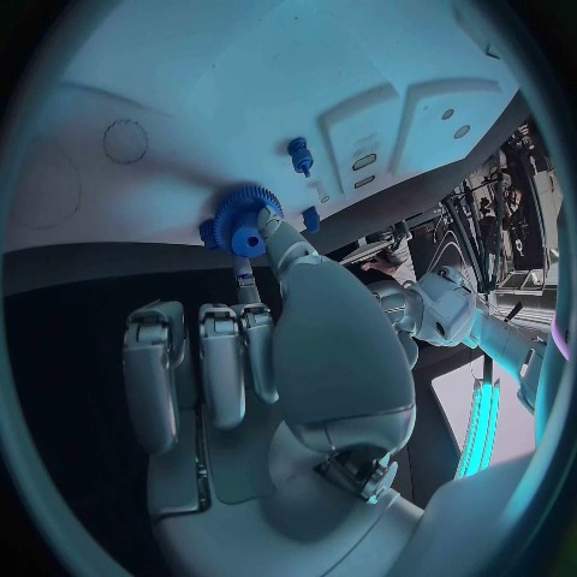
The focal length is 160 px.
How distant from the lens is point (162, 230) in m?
0.115

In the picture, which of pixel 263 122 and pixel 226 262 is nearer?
pixel 263 122

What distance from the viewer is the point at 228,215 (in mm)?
123

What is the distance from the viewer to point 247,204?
4.74 inches

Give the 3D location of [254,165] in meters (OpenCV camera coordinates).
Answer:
(-0.021, -0.069, 0.099)

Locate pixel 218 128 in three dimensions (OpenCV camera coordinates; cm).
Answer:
(-3.4, -6.6, 6.3)

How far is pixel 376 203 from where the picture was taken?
25.8cm

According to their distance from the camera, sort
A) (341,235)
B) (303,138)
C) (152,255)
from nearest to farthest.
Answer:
(303,138) → (152,255) → (341,235)

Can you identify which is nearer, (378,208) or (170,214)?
(170,214)

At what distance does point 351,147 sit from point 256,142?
0.070 meters

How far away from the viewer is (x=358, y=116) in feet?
0.231

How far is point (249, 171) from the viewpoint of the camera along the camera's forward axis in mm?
104

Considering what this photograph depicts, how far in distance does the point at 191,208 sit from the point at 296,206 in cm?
11.4

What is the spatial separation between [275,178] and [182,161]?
0.074m

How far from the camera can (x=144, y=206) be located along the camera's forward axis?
82 mm

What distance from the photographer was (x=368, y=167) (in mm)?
127

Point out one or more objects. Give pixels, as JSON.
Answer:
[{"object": "board", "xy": [180, 109]}]

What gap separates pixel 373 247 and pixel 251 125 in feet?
5.135
